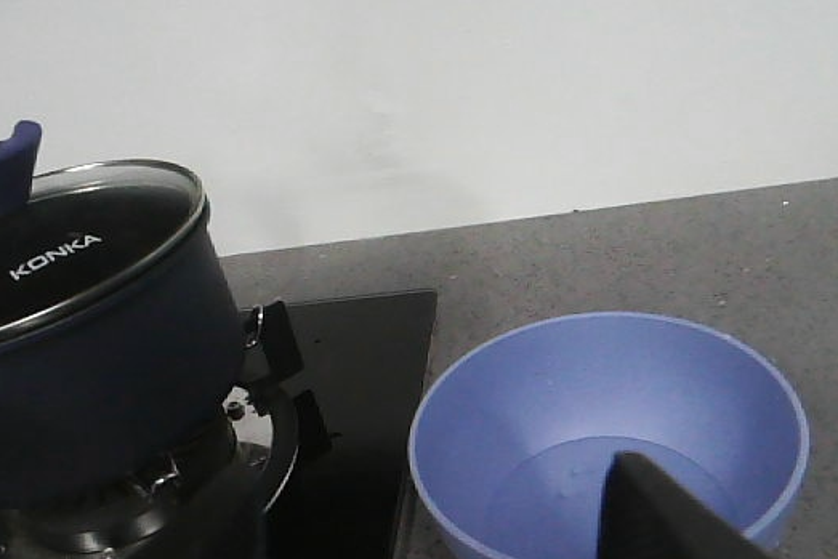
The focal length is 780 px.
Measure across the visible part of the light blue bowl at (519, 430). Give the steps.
Real size ≈ 14.6 cm
Edges: (446, 540), (774, 368)
Size in pixels = sqrt((774 - 446)^2 + (540 - 368)^2) = 370 px
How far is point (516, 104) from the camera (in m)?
0.58
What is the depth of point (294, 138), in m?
0.60
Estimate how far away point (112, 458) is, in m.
0.33
